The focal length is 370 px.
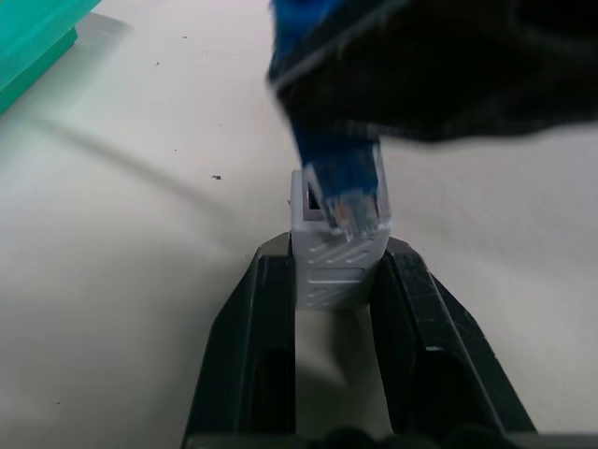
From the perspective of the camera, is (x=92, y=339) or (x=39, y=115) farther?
(x=39, y=115)

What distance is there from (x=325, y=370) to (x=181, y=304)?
0.127 ft

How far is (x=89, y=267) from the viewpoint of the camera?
99mm

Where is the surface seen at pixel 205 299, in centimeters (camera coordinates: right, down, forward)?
(-2.3, 1.9, 9.2)

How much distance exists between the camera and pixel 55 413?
0.076 meters

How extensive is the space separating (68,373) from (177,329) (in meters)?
0.025

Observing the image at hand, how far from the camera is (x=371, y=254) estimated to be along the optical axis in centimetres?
7.9

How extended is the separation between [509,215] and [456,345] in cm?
7.8

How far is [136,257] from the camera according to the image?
10.1 centimetres

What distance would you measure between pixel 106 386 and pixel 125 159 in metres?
0.075

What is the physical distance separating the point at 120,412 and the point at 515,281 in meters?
0.106

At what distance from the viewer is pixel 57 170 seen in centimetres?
12.0

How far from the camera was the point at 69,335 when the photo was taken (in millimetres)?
87

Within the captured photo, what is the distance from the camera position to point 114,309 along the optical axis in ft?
0.300

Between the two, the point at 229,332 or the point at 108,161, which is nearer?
the point at 229,332

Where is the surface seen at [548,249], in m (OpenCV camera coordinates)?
(0.077, 0.007, 0.113)

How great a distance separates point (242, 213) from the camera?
4.45 inches

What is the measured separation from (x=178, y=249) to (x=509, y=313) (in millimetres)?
91

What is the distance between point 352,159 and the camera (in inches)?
2.43

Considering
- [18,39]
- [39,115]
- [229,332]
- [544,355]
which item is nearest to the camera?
[229,332]

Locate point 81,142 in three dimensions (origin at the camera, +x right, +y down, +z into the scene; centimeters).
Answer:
(-7.7, -2.9, 12.9)

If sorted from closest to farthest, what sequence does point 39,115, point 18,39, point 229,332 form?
1. point 229,332
2. point 18,39
3. point 39,115

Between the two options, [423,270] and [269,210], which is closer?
[423,270]
